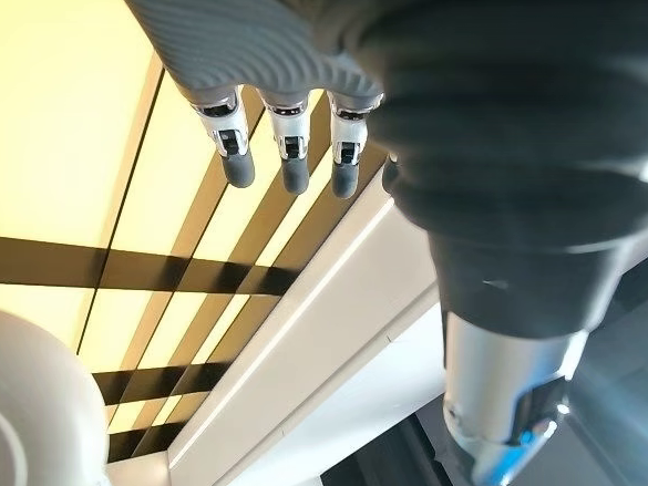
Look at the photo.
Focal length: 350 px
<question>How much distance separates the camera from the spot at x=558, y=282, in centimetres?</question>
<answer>Approximately 6.2cm</answer>
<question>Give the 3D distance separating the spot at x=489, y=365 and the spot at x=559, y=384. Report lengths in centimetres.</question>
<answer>Approximately 1.4cm</answer>
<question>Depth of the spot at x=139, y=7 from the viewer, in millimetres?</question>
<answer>Approximately 81mm</answer>
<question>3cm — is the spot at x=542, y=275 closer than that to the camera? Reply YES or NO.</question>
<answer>NO</answer>
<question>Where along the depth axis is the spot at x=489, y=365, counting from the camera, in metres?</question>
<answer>Approximately 0.073m</answer>
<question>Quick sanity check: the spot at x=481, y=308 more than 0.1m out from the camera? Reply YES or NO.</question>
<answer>NO</answer>
